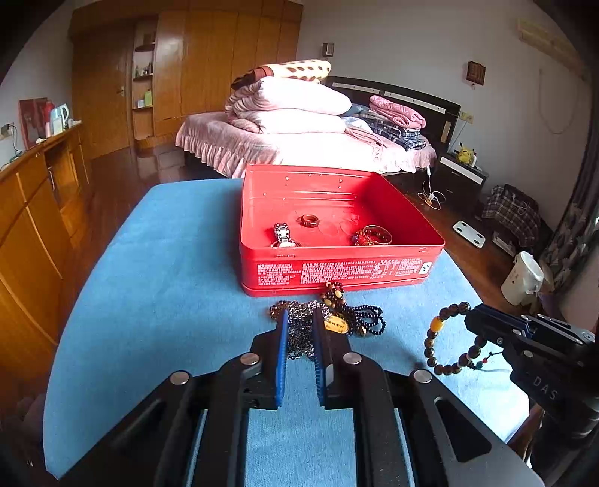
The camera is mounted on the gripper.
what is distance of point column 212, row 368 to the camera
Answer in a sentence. The distance from the camera to point column 212, row 368 is 17.3 cm.
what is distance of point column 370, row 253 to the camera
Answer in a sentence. The distance from the camera to point column 370, row 253 is 22.4 cm.
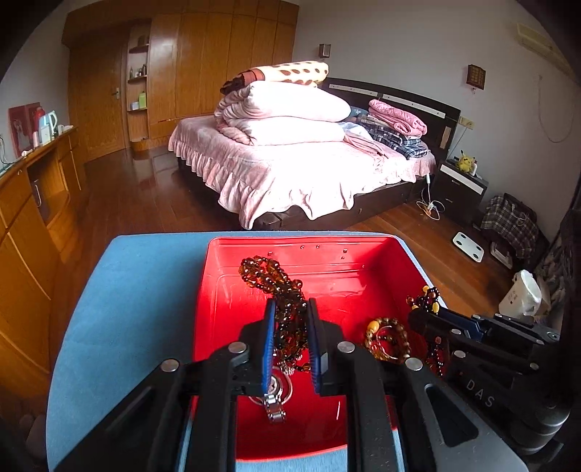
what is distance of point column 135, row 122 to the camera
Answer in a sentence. The distance from the camera to point column 135, row 122 is 217.2 cm.
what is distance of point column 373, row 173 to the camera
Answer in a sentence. The distance from the camera to point column 373, row 173 is 115.9 cm.
